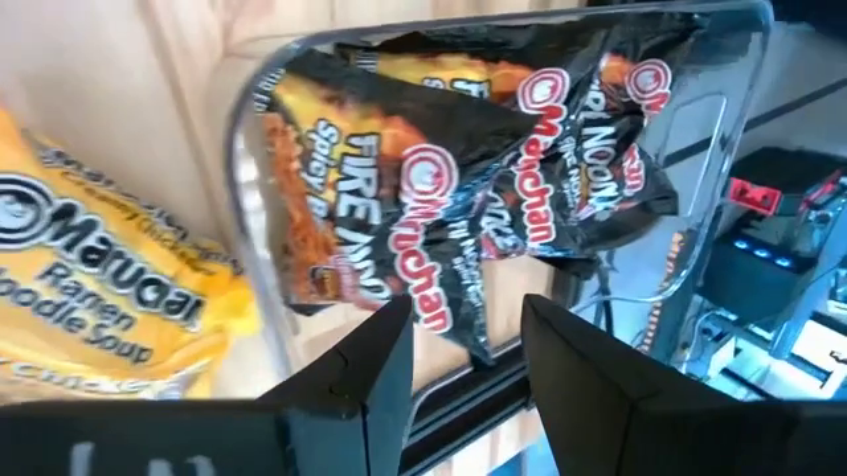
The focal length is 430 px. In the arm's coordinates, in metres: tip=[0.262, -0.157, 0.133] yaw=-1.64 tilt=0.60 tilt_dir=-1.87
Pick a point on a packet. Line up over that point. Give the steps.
Packet: pixel (389, 156)
Going straight down, the gripper lands at: (359, 213)
Offset right in the image ≈ 0.013 m
Offset up in the image ≈ 0.021 m
Image right, in the arm's axes = (cos(yaw), sin(yaw)) = (cos(-1.64), sin(-1.64)) = (-0.069, -0.998)
Image up, in the arm's axes = (-sin(yaw), cos(yaw)) = (0.998, -0.069)
Move = offset right * image right + offset up * image up = 0.013 * (-0.069, -0.998) + 0.021 * (0.998, -0.069) = (0.020, -0.014) m
Goal = tip + move = (0.262, -0.157) + (0.020, -0.014) = (0.282, -0.171) m
Length of the move = sqrt(0.020^2 + (-0.014)^2) = 0.024 m
Lined up before the move (within 0.02 m)? 0.024 >= 0.02, so no
